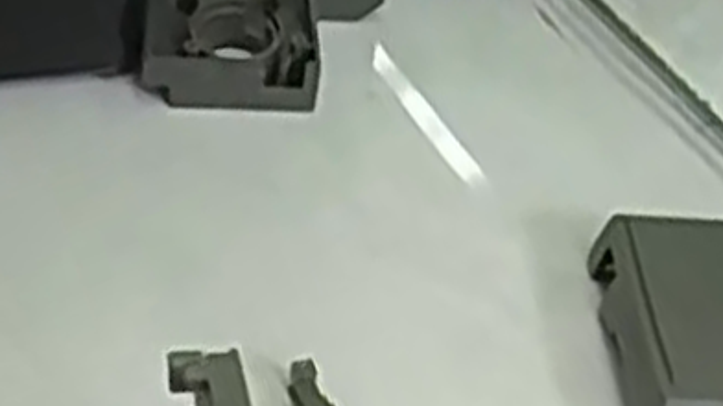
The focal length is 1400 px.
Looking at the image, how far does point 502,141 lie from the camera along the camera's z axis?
0.462 meters

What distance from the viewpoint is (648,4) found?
529 millimetres

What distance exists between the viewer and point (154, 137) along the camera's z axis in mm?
439

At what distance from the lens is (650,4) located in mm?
528

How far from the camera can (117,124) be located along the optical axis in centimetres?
44.4

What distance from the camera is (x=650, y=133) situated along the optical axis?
1.546ft

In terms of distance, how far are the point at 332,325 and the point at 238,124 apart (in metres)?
0.087

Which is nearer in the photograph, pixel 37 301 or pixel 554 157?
pixel 37 301

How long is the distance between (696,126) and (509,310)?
11.2cm

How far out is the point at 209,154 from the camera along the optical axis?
0.435 meters

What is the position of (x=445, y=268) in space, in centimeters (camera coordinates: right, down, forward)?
(2.5, 1.9, 41.9)

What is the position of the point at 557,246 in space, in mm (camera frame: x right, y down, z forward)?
(59, 13, 429)

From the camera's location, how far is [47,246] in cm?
40.3

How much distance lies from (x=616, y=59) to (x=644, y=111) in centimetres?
3.2

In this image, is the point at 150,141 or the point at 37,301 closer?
the point at 37,301

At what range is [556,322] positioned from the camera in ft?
1.338

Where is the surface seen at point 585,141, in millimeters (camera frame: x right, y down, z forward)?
(73, -20, 465)

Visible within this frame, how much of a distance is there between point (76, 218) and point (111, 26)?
69mm

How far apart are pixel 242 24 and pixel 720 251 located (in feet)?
0.565

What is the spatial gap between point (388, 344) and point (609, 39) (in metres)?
0.174
